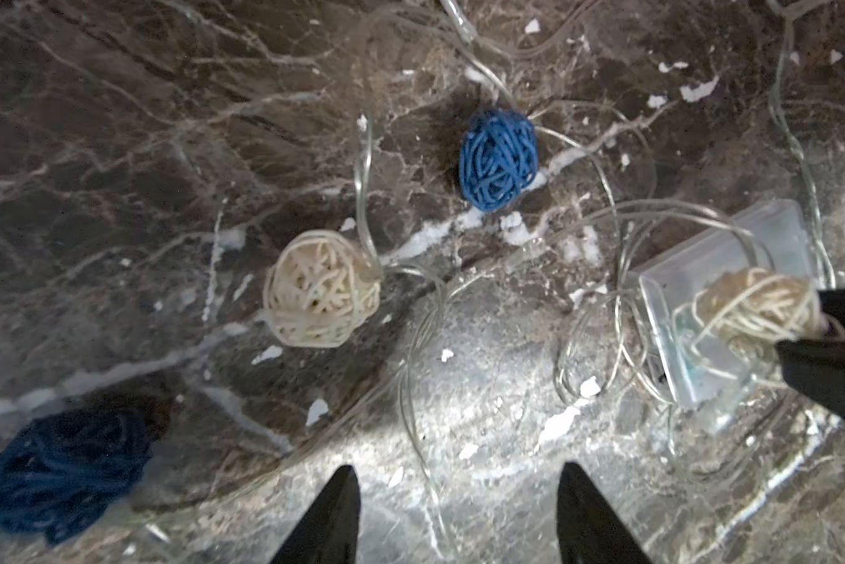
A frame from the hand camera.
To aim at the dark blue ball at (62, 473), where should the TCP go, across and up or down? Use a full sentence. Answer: Move 8.9 cm to the left and 0.2 cm up to align with the dark blue ball at (62, 473).
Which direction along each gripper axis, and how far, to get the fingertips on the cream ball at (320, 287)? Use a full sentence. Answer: Shift 3.9 cm to the left, 2.4 cm up and 4.0 cm forward.
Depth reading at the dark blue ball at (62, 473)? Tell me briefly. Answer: 9.6 cm.
